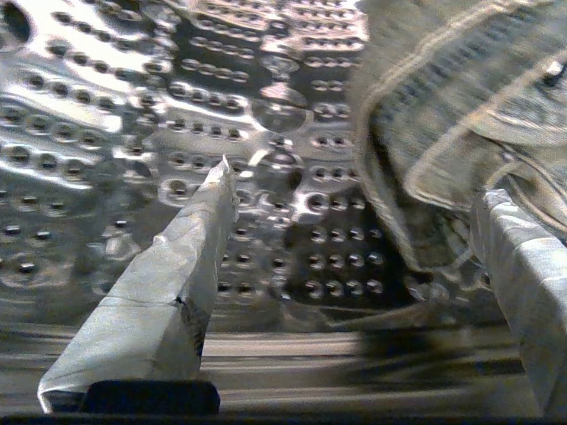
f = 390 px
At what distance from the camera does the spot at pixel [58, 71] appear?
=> 24.2 centimetres
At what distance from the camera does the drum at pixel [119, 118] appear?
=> 23.9 centimetres
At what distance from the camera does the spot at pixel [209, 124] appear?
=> 25.3 centimetres
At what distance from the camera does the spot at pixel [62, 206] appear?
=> 20.7 centimetres
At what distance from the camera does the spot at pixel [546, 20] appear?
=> 10.4 centimetres
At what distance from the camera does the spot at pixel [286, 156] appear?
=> 24.5 centimetres
